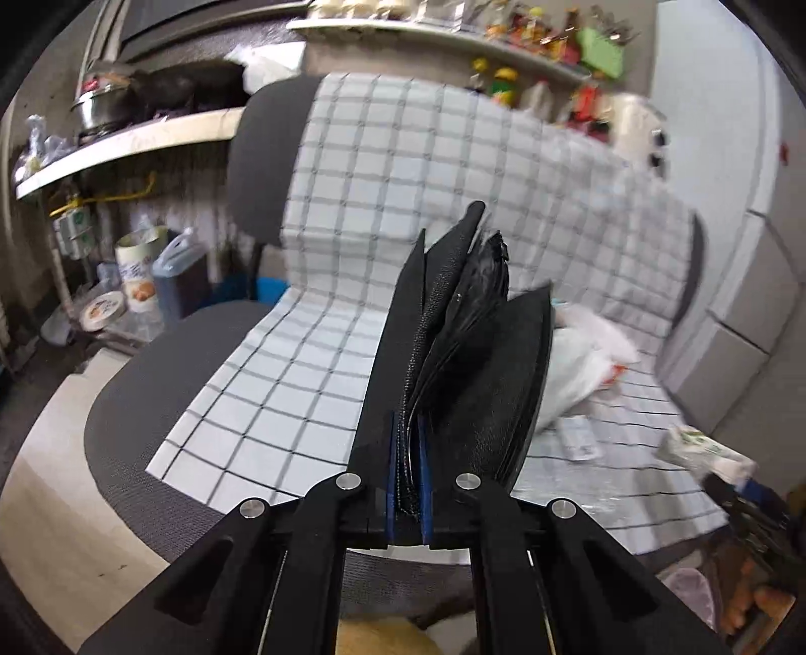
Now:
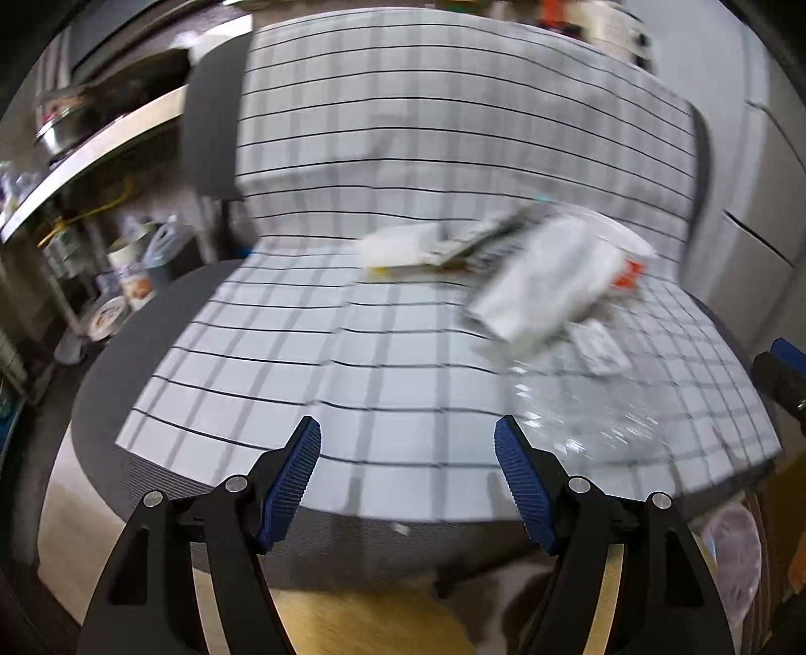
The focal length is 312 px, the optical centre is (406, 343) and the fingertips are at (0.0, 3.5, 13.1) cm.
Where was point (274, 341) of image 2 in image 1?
[311, 401]
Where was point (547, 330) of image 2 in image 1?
[540, 424]
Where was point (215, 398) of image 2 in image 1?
[254, 445]
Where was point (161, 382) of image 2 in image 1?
[196, 418]
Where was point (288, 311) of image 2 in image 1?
[321, 372]
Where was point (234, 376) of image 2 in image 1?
[272, 427]
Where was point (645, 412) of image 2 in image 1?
[609, 492]
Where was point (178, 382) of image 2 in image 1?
[214, 422]
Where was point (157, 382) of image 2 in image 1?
[192, 417]
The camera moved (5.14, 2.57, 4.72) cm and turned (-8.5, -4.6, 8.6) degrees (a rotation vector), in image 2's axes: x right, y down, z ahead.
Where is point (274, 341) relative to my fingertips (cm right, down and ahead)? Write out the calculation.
In image 1: (311, 401)
Lens distortion: small
Without the rotation = (311, 401) rotated by (8.5, 4.6, -8.6) degrees = (345, 365)
Parallax in x = 345 - 274 = 71 px
Pixels from centre = 345 - 406 = -61 px
Depth = (focal length * move right - pixels from centre * move ahead) / parallax = (312 * 5.14 - (-61) * 4.72) / 71 = (1603.68 - (-287.92)) / 71 = 1891.6 / 71 = 26.6 cm
Right of the camera: about -12.0 cm
Down from the camera: about -0.2 cm
From the fingertips = (right, down, depth) - fingertips = (-12.0, -0.2, 26.6) - (0.0, 3.5, 13.1) = (-12.0, -3.7, 13.5) cm
Between the fingers? no
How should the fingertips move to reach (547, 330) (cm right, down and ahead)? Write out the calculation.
In image 1: (540, 424)
Lens distortion: too large to triangulate
Estimated depth: about 22.7 cm
Right of the camera: about 11.1 cm
Down from the camera: about -1.0 cm
From the fingertips = (right, down, depth) - fingertips = (11.1, -1.0, 22.7) - (0.0, 3.5, 13.1) = (11.1, -4.5, 9.6) cm
Between the fingers? no
